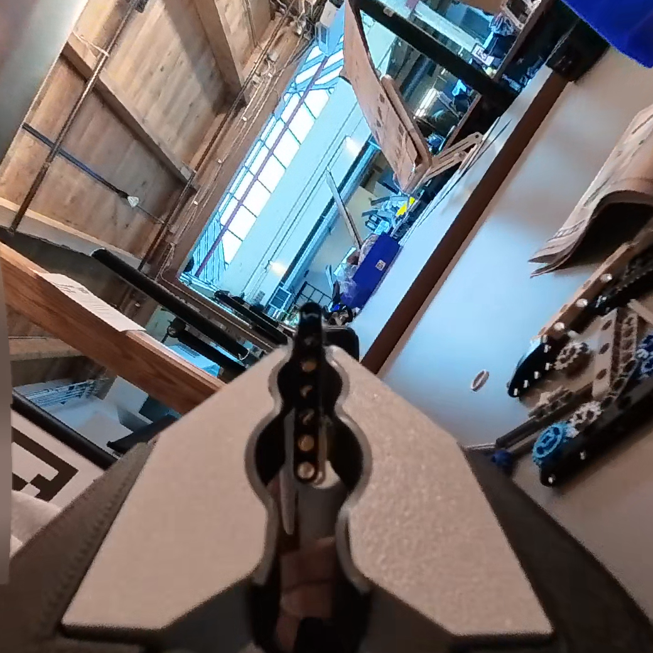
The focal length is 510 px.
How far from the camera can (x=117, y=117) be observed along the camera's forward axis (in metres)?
4.766

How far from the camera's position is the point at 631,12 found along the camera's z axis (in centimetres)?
32.0

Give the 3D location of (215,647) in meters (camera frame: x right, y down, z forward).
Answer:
(-0.015, 0.044, 0.063)

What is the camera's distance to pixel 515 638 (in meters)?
0.059

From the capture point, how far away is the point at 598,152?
445mm

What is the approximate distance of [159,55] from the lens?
16.134 feet

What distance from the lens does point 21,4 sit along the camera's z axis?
2311 millimetres

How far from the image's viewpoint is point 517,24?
275.1 centimetres

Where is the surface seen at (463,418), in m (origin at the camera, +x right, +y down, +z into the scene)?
(0.092, 0.066, 0.340)

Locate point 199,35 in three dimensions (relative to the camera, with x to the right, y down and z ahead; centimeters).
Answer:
(-126.2, -275.2, 534.9)

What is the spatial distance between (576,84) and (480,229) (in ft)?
0.776

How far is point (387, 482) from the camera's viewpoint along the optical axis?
0.084m

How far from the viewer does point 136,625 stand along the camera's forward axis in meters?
0.058

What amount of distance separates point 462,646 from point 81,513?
2.33 inches
